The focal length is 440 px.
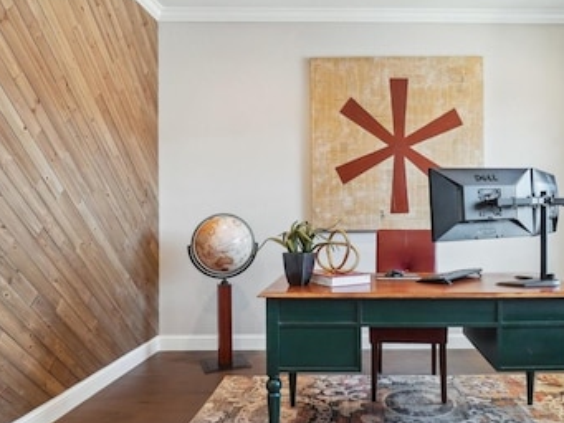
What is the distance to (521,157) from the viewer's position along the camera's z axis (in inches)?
132

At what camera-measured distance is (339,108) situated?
359 cm

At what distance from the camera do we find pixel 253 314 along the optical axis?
374cm

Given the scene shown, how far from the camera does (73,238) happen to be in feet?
9.19

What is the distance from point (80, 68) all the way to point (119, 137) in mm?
542

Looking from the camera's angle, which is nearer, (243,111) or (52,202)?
(52,202)

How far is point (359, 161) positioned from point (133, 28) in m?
1.90

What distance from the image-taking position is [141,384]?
10.2 ft

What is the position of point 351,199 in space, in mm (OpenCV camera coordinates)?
(590, -101, 3546)

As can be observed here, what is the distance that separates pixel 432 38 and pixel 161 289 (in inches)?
120

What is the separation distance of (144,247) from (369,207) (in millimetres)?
1757

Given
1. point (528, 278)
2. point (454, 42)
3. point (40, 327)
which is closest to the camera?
point (528, 278)

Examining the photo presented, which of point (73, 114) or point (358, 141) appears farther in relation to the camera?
point (358, 141)

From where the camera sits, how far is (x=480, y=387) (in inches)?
101

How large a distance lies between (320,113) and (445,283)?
204cm

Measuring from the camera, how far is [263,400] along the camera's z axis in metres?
2.65

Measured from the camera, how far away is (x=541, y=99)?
3307 mm

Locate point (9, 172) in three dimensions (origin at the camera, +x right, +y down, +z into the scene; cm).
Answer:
(-122, -18, 237)

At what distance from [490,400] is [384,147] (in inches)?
80.1

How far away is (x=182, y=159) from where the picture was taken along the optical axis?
3.87m

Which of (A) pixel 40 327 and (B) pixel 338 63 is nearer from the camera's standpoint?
(A) pixel 40 327

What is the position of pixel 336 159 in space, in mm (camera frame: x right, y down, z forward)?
(472, -424, 3576)

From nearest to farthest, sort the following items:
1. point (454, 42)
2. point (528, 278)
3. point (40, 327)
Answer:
point (528, 278), point (40, 327), point (454, 42)
